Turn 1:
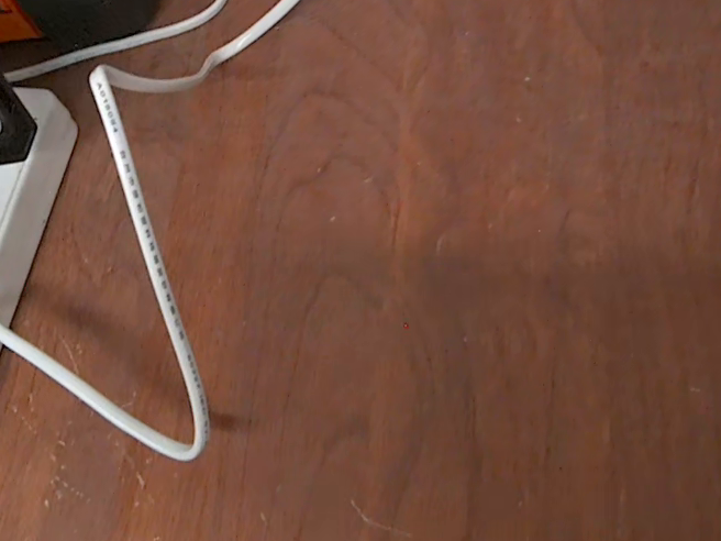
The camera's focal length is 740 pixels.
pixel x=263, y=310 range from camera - 10.6 in
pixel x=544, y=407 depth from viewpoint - 9.7 in
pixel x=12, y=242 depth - 10.6 in
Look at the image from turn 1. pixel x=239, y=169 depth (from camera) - 11.5 in
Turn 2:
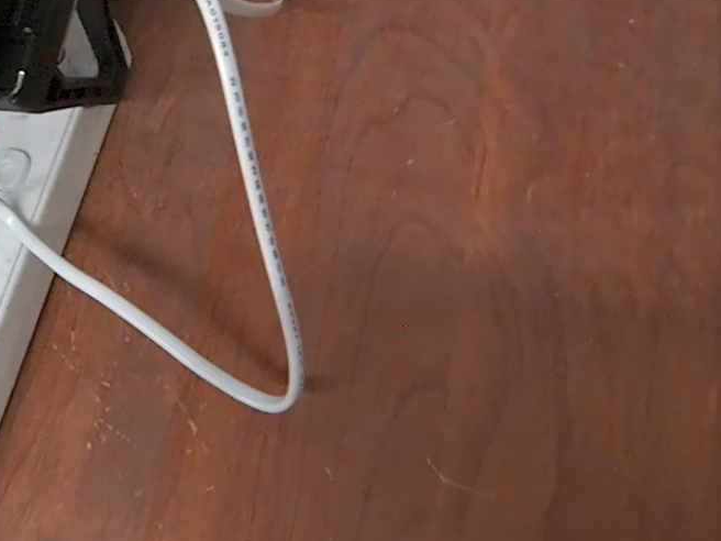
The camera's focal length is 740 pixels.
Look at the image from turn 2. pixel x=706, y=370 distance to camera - 9.3 in
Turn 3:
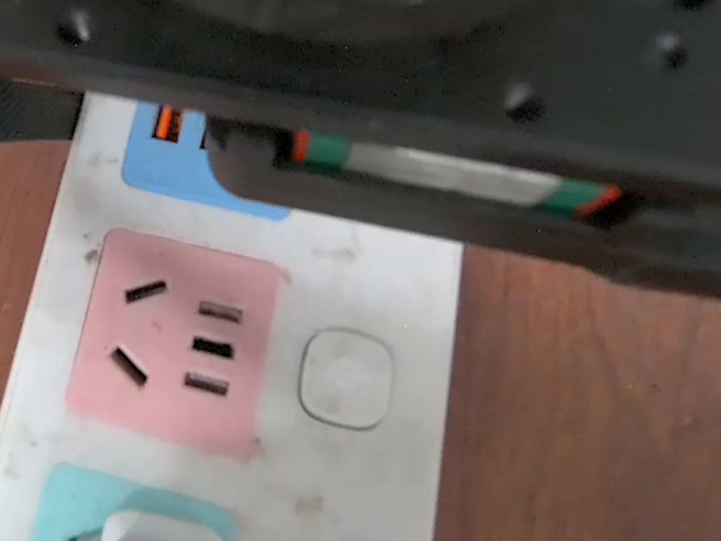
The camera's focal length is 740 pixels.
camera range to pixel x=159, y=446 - 5.1 in
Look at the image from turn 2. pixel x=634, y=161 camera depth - 10.2 in
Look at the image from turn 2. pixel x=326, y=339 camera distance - 9.7 in
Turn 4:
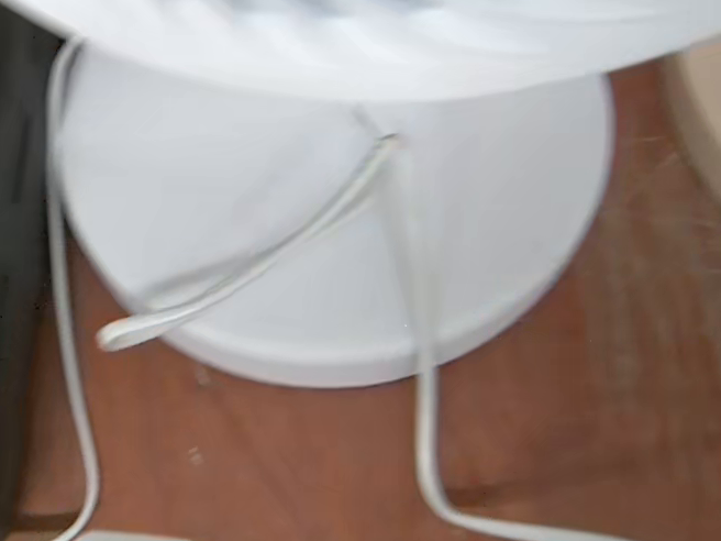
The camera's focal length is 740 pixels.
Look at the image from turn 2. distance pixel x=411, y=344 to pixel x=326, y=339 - 1.0 in
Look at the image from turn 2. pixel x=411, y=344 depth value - 9.6 in
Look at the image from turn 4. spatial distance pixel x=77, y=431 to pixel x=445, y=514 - 5.2 in
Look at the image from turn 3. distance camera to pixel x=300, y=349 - 5.5 in
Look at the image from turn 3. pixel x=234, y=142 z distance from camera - 3.2 in
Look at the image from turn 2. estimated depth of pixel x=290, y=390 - 9.4 in
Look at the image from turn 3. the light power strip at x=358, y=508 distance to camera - 5.3 in
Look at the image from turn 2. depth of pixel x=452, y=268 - 9.9 in
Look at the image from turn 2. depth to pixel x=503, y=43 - 10.9 in
